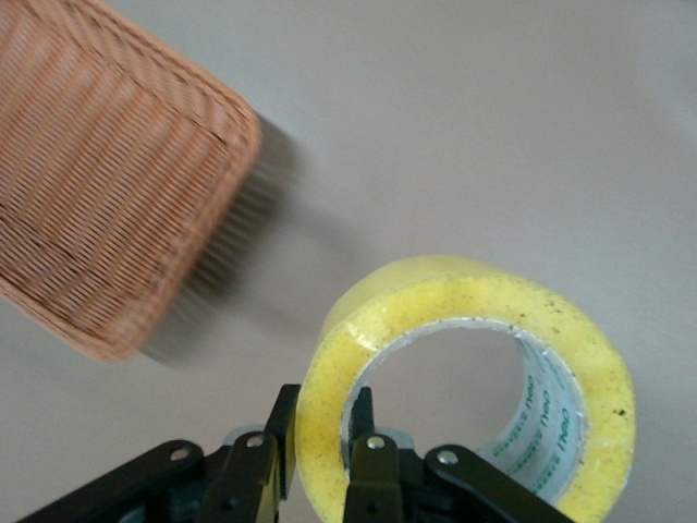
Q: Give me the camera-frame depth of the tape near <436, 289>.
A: 12.7 cm
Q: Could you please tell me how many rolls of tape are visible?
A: One roll
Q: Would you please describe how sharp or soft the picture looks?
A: The picture looks slightly soft rather than perfectly crisp.
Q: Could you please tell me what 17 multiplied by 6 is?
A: 17 multiplied by 6 is 102.
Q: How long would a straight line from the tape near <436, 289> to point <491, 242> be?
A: 27.0 cm
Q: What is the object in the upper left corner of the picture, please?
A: A brown woven basket
